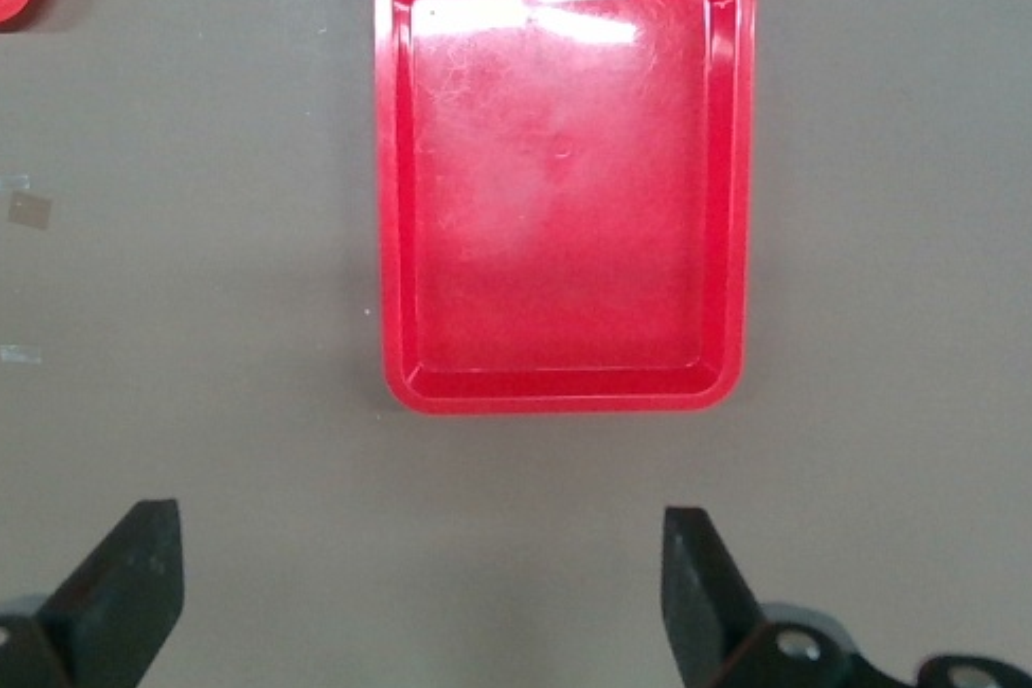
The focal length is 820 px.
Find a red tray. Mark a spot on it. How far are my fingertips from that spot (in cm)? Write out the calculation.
Where the fingertips would meet: pixel (430, 524), depth ≈ 16.4 cm
Red tray: pixel (566, 89), depth ≈ 59.9 cm
Forward = object depth - fingertip depth = 59.9 - 16.4 = 43.5 cm
Right of the fingertips ≈ 7.1 cm
Down from the fingertips ≈ -15.9 cm
Distance = sqrt(forward^2 + right^2 + down^2) = sqrt(43.5^2 + 7.1^2 + (-15.9)^2) = 46.9 cm
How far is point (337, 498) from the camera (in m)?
0.64
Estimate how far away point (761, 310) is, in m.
0.63
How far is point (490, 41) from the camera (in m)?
0.59
